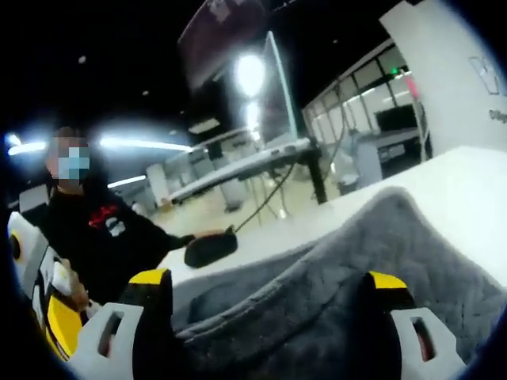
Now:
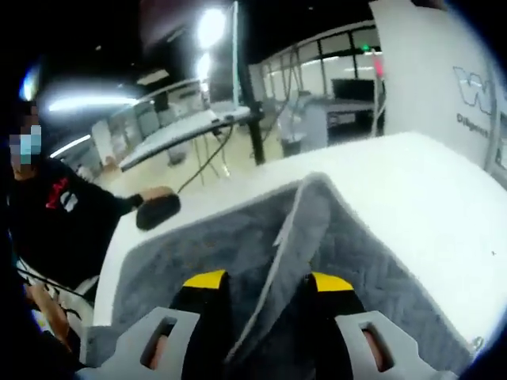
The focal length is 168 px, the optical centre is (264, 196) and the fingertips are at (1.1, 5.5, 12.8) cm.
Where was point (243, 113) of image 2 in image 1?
[303, 144]
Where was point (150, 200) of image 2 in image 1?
[202, 237]
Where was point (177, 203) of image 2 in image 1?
[234, 243]
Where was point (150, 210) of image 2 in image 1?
[201, 247]
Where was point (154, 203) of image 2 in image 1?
[207, 240]
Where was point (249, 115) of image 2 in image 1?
[308, 148]
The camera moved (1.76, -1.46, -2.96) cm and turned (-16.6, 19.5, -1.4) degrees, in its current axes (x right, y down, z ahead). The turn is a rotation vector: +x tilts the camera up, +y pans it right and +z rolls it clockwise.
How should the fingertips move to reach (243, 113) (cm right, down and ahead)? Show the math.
Same point in image 1: (303, 144)
Lens distortion: too large to triangulate
Depth ≈ 27.4 cm
Right of the camera ≈ -3.8 cm
Down from the camera ≈ -15.0 cm
Offset = (right, down, depth) - fingertips = (-3.8, -15.0, 27.4) - (1.1, 5.5, 12.8) = (-4.9, -20.5, 14.6) cm
Would closing now pinch that exact spot? no
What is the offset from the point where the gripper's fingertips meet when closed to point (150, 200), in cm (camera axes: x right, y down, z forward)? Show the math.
Same point in image 1: (202, 237)
Lens distortion: too large to triangulate
Depth ≈ 25.4 cm
Right of the camera ≈ -20.8 cm
Down from the camera ≈ 0.7 cm
Offset = (right, down, depth) - fingertips = (-20.8, 0.7, 25.4) - (1.1, 5.5, 12.8) = (-21.9, -4.8, 12.6) cm
Would closing now pinch that exact spot? no
